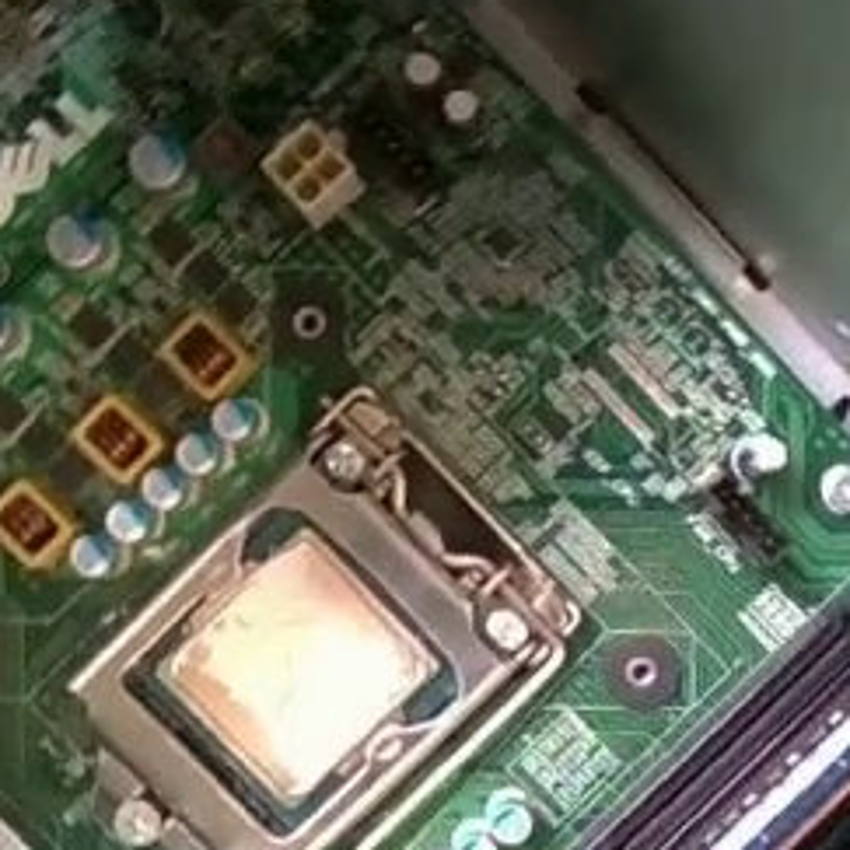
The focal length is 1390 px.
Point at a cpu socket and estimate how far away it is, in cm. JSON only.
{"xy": [355, 631], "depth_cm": 21.2}
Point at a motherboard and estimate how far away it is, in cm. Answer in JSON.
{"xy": [190, 508], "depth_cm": 21.1}
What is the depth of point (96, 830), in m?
0.22
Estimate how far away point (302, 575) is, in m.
0.21
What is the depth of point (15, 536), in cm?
20.8
